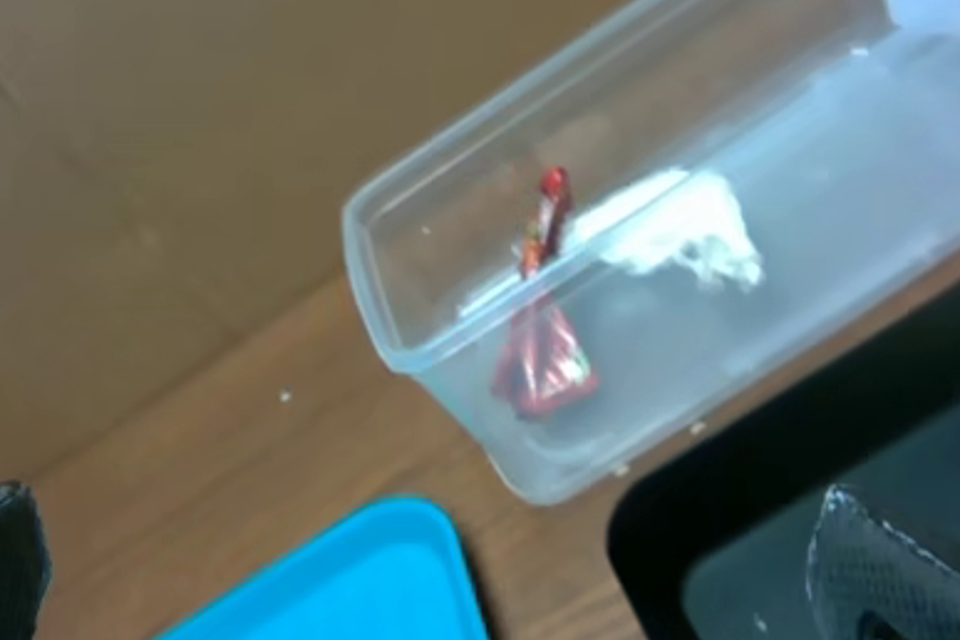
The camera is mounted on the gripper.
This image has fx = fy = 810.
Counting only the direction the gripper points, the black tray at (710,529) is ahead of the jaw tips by 5.7 in.
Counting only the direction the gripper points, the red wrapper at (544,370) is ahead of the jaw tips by 7.7 in.
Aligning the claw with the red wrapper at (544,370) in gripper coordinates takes 1.8 in to the right and 4.3 in down.
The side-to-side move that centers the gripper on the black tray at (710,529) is 4.0 in to the right.
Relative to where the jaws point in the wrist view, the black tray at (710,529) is 5.6 in down.
